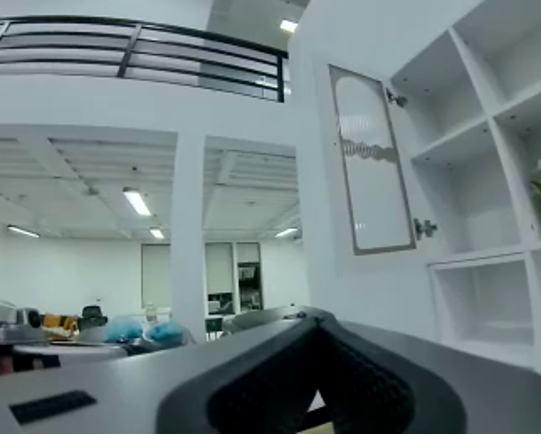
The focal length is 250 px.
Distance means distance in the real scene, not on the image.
The point at (467, 197) lies at a distance from the point at (276, 167) of about 7 feet.
Relative to the camera, the point at (467, 197) sits at a depth of 2 feet.
The photo places the door at pixel (368, 164) at a depth of 2 feet.
